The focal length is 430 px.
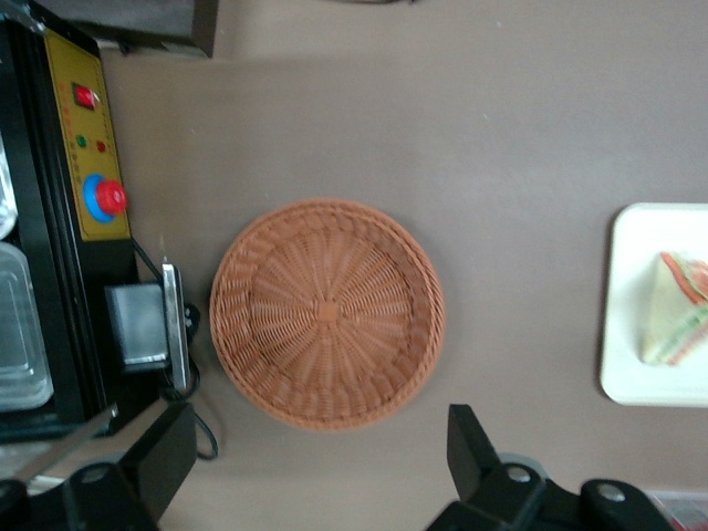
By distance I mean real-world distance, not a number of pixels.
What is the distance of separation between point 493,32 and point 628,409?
53.1 centimetres

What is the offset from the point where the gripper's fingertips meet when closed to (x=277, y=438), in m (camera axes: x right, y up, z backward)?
(-0.102, -0.187, -0.448)

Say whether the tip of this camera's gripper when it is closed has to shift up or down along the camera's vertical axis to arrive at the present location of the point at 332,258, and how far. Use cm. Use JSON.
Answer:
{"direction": "up", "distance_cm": 6.9}

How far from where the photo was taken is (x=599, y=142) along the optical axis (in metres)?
0.545

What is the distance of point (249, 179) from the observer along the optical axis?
57.1cm

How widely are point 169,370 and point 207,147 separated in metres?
0.303

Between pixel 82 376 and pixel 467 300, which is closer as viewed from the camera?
pixel 82 376

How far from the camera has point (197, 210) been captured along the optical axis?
579mm

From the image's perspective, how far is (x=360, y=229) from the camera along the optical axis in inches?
21.25

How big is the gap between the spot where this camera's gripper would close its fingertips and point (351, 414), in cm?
41.4

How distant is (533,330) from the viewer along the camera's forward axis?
57.7cm

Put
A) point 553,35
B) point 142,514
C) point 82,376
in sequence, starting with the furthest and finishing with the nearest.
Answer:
point 553,35
point 82,376
point 142,514

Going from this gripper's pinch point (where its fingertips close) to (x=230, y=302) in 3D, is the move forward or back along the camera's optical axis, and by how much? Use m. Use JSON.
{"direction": "forward", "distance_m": 0.389}

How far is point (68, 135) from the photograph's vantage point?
1.527 ft

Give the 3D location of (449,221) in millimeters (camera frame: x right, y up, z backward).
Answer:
(122, 65, -566)

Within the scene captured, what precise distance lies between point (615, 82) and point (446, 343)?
396mm

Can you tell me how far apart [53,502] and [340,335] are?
477 millimetres

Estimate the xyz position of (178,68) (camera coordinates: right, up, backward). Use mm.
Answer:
(-234, 267, -560)

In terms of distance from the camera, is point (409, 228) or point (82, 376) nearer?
point (82, 376)

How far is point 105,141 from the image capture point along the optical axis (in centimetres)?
53.7

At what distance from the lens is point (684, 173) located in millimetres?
544

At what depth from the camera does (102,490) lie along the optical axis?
0.322ft

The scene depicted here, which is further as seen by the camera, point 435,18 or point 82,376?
point 435,18

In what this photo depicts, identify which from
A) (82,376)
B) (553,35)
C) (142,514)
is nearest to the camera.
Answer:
(142,514)

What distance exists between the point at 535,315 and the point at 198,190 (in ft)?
1.587

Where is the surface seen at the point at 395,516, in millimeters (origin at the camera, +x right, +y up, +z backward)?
(55, -354, -618)

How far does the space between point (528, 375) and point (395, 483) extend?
0.797 feet
